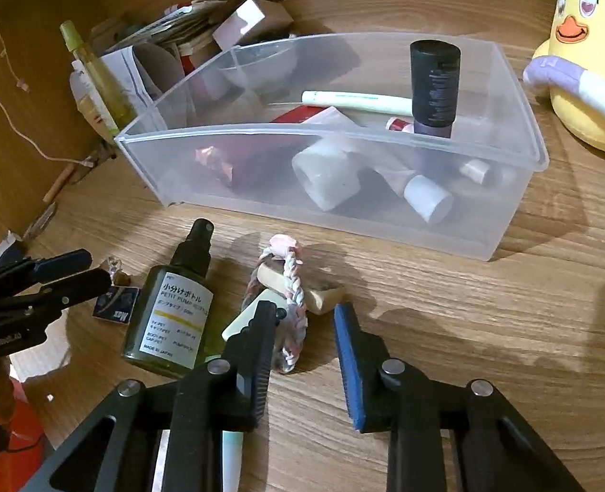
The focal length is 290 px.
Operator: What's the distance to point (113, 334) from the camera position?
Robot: 17.1 centimeters.
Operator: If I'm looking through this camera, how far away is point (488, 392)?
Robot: 6.2 centimeters.
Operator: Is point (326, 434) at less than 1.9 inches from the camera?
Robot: No.
